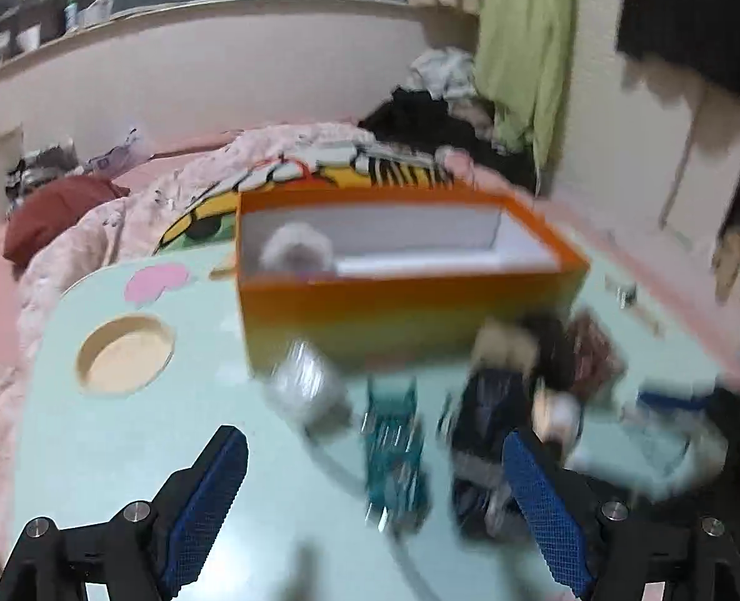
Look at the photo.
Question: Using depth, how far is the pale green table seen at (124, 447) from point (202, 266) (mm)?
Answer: 176

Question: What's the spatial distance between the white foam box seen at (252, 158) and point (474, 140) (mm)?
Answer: not visible

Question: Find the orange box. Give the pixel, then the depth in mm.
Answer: (407, 297), 202mm

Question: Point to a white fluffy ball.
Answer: (297, 252)

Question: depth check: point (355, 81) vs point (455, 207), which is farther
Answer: point (355, 81)

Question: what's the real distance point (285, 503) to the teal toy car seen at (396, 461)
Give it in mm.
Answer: 57

